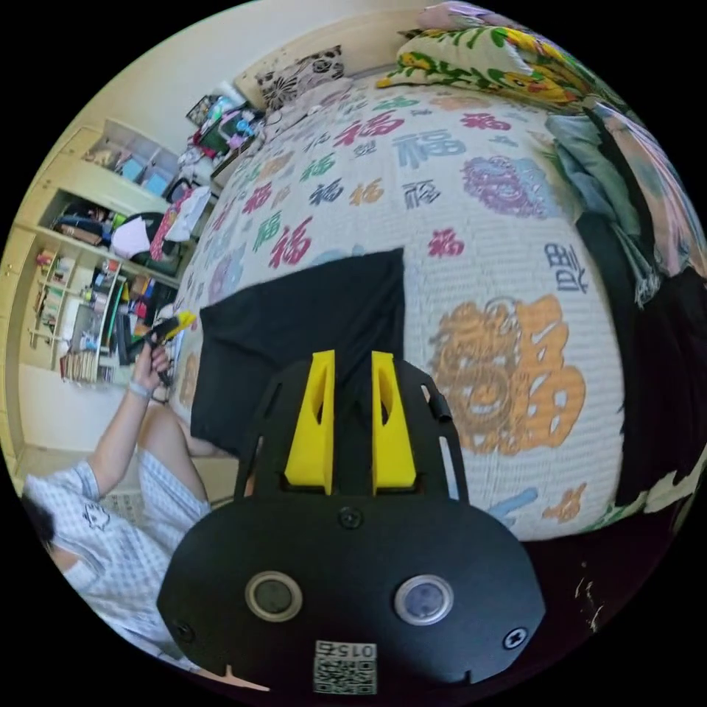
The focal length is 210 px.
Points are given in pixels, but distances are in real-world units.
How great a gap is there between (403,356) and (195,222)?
4.730 ft

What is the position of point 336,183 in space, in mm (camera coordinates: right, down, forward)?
(-29, -334, 309)

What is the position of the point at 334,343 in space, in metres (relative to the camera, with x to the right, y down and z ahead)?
(-0.021, -0.018, 0.244)

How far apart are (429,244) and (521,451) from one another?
0.811ft

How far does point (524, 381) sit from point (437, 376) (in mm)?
89

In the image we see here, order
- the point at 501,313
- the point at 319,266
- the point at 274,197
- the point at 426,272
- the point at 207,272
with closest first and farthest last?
the point at 501,313 < the point at 426,272 < the point at 319,266 < the point at 274,197 < the point at 207,272

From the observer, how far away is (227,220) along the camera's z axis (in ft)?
1.754

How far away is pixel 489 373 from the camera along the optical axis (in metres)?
0.174

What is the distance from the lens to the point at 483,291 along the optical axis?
0.184 meters

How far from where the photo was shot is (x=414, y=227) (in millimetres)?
229

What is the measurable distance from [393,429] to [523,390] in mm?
169

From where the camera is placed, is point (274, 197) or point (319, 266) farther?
point (274, 197)

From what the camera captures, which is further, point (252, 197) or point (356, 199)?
point (252, 197)

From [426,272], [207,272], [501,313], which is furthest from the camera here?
[207,272]

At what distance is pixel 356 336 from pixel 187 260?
2.431m

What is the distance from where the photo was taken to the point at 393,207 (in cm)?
24.7

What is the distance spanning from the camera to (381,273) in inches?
9.14

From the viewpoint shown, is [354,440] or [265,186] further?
[265,186]

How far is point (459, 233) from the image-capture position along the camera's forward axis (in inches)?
7.96

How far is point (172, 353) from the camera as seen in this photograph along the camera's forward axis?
1.655 feet

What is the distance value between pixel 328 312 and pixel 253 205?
0.500 metres

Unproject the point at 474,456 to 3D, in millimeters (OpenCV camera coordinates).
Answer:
(119, 94, 167)

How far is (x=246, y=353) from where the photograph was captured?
314mm
